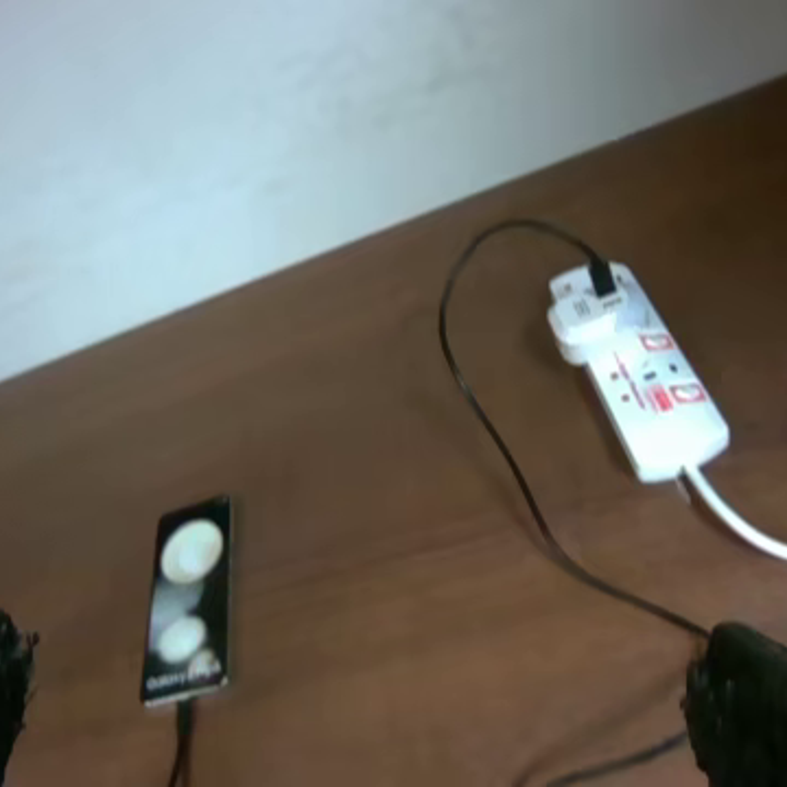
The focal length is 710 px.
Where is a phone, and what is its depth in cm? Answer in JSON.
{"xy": [189, 602], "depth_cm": 54.8}
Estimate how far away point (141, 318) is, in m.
0.83
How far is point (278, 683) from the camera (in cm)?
48.5
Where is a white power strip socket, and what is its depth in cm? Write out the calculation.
Position in the image: (617, 339)
Edge pixels: (598, 390), (676, 341)
Apparent size = sqrt((676 - 598)**2 + (390 - 341)**2) = 92 px
Actual size ~ 7.0 cm
Depth = focal length * actual size / apparent size = 710 * 7.0 / 92 = 54.0 cm
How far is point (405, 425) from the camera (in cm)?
59.5
